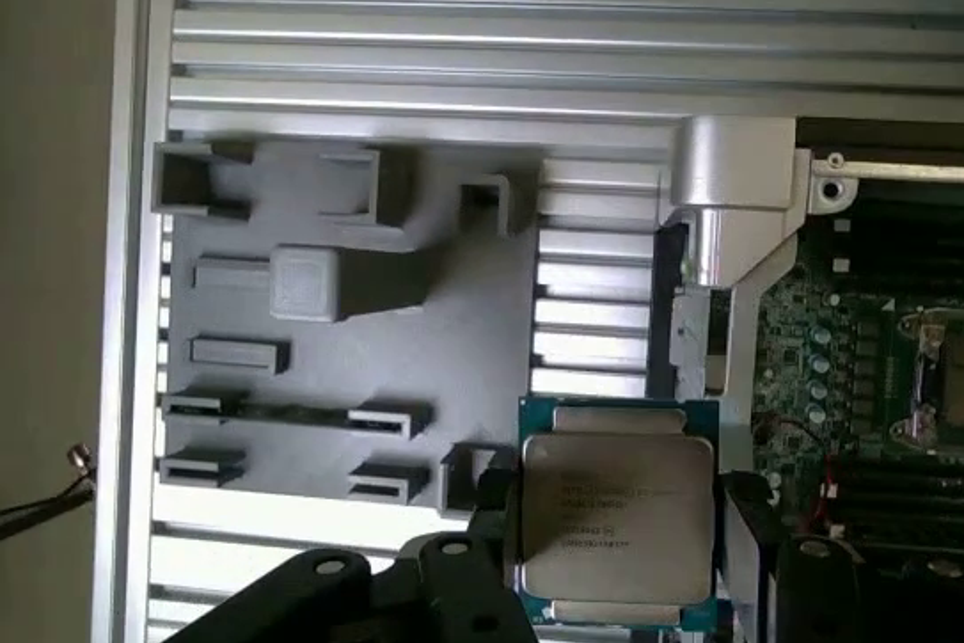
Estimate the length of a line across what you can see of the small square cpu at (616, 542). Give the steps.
True size ≈ 4.3 cm
Edge pixels: (615, 622), (620, 406)
Apparent size = √((620 - 615)² + (622 - 406)²) = 216 px
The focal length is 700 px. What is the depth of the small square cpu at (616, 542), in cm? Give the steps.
Depth = focal length · true size / apparent size = 700 · 4.3 / 216 = 13.9 cm
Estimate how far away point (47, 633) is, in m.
1.340
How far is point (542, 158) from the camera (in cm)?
39.4
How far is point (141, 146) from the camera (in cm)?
42.3
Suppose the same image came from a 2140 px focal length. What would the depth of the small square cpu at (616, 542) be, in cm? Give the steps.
Depth = focal length · true size / apparent size = 2140 · 4.3 / 216 = 42.6 cm
